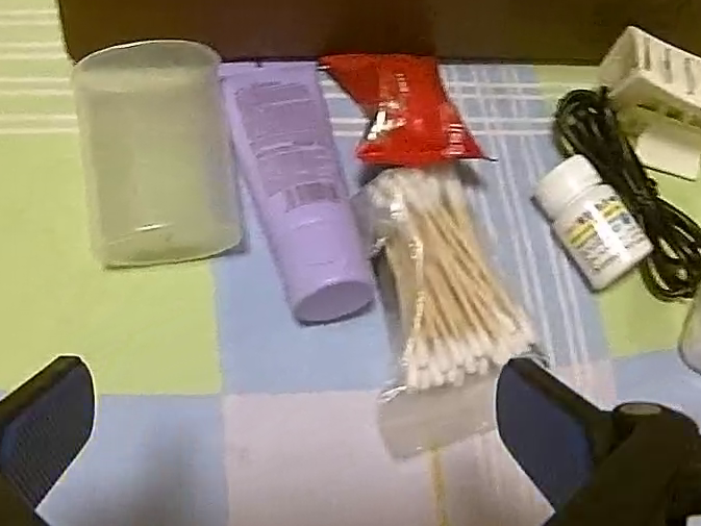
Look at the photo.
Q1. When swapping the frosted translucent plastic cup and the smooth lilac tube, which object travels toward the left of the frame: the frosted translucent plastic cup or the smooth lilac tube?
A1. the smooth lilac tube

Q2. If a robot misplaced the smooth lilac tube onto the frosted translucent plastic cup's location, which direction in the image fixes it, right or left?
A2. right

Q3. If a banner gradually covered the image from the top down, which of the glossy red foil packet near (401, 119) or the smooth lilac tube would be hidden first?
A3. the glossy red foil packet

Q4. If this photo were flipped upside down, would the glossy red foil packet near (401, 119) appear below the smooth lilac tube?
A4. yes

